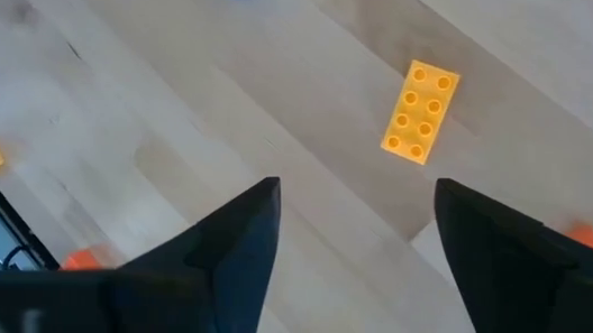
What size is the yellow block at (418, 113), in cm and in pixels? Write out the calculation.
True size ≈ 6.5 cm
Edges: (402, 157), (436, 67)
Size in pixels = sqrt((436 - 402)^2 + (157 - 67)^2) = 96 px
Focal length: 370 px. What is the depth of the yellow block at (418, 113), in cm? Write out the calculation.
Distance from the camera = focal length * true size / size in pixels = 370 * 6.5 / 96 = 25.1 cm
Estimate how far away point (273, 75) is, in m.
0.303
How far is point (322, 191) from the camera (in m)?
0.300
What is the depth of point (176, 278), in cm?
4.6
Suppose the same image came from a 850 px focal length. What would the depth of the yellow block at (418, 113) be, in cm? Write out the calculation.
Distance from the camera = focal length * true size / size in pixels = 850 * 6.5 / 96 = 57.6 cm
